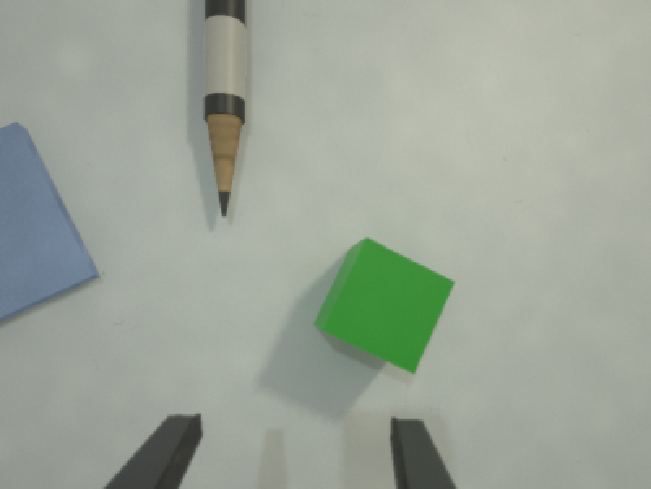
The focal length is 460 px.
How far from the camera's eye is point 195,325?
0.602 feet

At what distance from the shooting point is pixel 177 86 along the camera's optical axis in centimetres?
19.3

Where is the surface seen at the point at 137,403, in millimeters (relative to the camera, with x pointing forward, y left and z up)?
(178, 72, -61)

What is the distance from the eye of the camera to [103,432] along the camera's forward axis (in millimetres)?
175

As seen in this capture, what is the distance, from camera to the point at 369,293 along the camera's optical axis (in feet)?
0.514

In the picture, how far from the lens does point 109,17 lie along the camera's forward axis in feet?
0.634

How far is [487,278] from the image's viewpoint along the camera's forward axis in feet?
0.653

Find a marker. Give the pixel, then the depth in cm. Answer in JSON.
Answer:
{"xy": [224, 64], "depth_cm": 18.0}

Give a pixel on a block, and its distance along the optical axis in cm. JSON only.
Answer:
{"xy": [383, 304], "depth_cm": 15.7}

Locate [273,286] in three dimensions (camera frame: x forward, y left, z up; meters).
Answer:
(0.188, 0.021, -0.018)

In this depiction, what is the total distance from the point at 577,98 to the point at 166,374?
21.7 centimetres

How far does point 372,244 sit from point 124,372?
0.107 m

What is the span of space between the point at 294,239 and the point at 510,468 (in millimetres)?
135

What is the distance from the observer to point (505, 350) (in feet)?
0.644

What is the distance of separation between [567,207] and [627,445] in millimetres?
111

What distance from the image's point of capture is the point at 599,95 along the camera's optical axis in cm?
21.5
